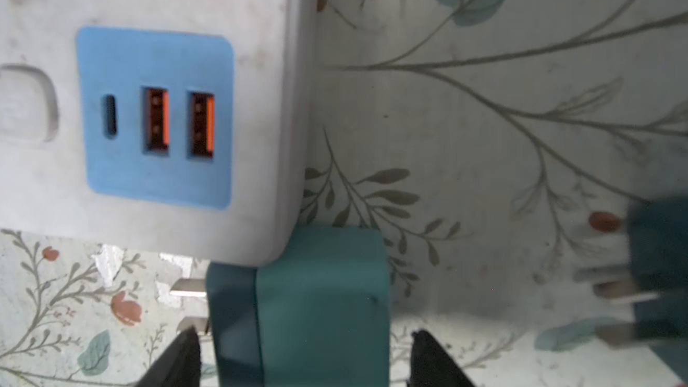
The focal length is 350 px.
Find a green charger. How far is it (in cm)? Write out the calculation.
Position in the image: (297, 314)
Edges: (209, 317), (389, 317)
Size in pixels = 389 - 209 = 180 px
True size ≈ 4.4 cm
Distance = focal length * true size / size in pixels = 350 * 4.4 / 180 = 8.6 cm
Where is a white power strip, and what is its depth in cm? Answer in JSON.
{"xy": [134, 123], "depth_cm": 7.5}
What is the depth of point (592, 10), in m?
0.08
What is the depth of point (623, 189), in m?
0.09
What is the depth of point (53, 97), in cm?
7.6
